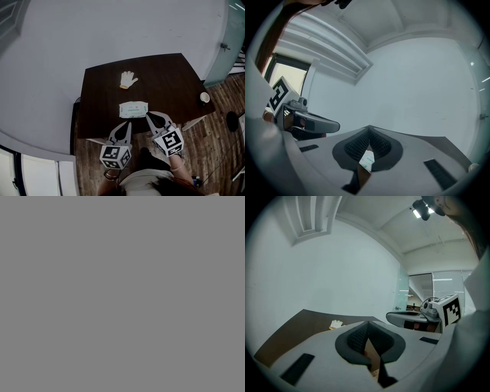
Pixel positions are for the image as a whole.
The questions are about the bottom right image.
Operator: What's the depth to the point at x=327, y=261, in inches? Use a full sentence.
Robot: From the lens, the point at x=327, y=261 is about 26.8 inches away.
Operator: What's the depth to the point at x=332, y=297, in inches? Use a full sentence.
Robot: From the lens, the point at x=332, y=297 is about 30.2 inches away.
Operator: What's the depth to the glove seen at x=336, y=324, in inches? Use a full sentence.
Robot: From the lens, the glove seen at x=336, y=324 is about 20.4 inches away.
